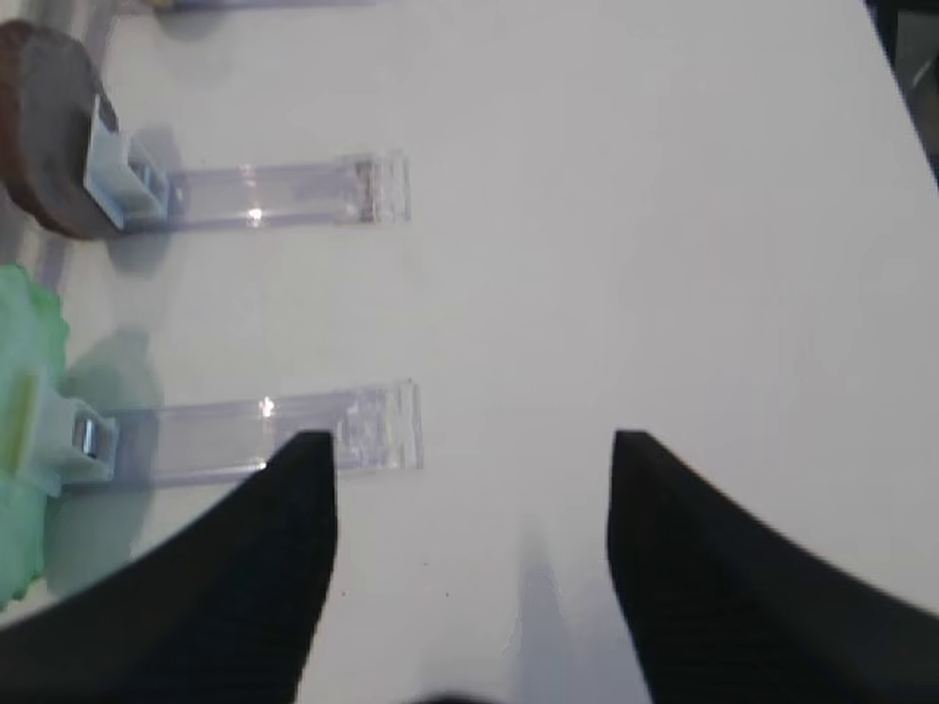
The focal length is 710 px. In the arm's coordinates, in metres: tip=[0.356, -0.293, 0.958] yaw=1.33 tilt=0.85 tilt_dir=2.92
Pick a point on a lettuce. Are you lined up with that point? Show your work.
Lettuce: pixel (22, 426)
Spot straight below the gripper: (477, 599)
Gap right in the image: about -0.168 m
Gap up in the image: about 0.056 m
Image right, in the arm's axes = (cos(yaw), sin(yaw)) = (cos(1.33), sin(1.33)) = (0.238, 0.971)
Image up, in the arm's axes = (-sin(yaw), cos(yaw)) = (-0.971, 0.238)
Move = gap right * image right + gap up * image up = -0.168 * (0.238, 0.971) + 0.056 * (-0.971, 0.238) = (-0.094, -0.150) m
New position = tip + move = (0.356, -0.293) + (-0.094, -0.150) = (0.262, -0.443) m
Distance to move = sqrt((-0.094)^2 + (-0.150)^2) = 0.177 m
Lined up (within 0.02 m)? 0.177 >= 0.02, so no
